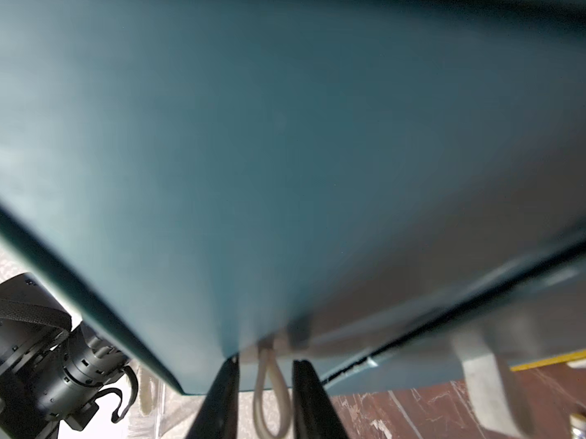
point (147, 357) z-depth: 9 centimeters
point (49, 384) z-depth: 22 centimeters
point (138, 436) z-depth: 55 centimeters
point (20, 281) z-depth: 23 centimeters
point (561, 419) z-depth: 19 centimeters
